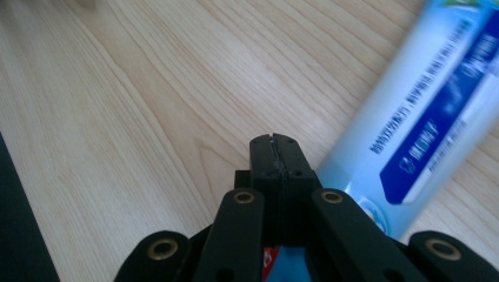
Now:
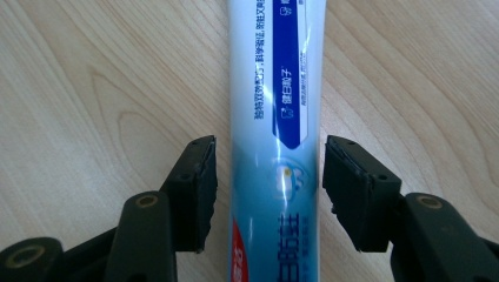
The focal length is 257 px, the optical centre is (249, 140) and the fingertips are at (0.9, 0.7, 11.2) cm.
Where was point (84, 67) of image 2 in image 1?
[191, 140]
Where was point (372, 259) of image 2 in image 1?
out of view
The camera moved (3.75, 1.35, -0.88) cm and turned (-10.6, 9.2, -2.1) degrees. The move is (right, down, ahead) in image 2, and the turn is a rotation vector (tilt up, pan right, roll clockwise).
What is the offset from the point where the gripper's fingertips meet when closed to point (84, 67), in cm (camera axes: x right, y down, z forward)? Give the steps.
In image 1: (191, 140)
Lens distortion: small
Corrected for the turn = (191, 140) rotated by (10.6, -9.2, 2.1) degrees = (145, 87)
Disparity in x = 145 - 84 = 61 px
Pixels from centre = 145 - 249 = -104 px
Depth = (focal length × move right - pixels from centre × move ahead) / disparity = (257 × 3.75 - (-104) × (-0.88)) / 61 = (963.75 - 91.52) / 61 = 872.23 / 61 = 14.3 cm
Right of the camera = (x - centre x) × depth / focal length = (84 - 249) × 14.3 / 257 = -9.2 cm
Down from the camera = (y - centre y) × depth / focal length = (67 - 140) × 14.3 / 257 = -4.1 cm
From the fingertips = (right, down, depth) - fingertips = (-9.2, -4.1, 14.3) - (0.9, 0.7, 11.2) = (-10.1, -4.8, 3.1) cm
Is that point where the fingertips would close? no
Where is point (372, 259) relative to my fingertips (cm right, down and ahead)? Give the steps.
In image 1: out of view, so can't triangulate
Depth ≈ 12.5 cm
Right of the camera = (x - centre x) × depth / focal length = (372 - 249) × 12.5 / 257 = 6.0 cm
Down from the camera = (y - centre y) × depth / focal length = (259 - 140) × 12.5 / 257 = 5.8 cm
From the fingertips = (right, down, depth) - fingertips = (6.0, 5.8, 12.5) - (0.9, 0.7, 11.2) = (5.1, 5.1, 1.3) cm
Is that point where the fingertips would close? no
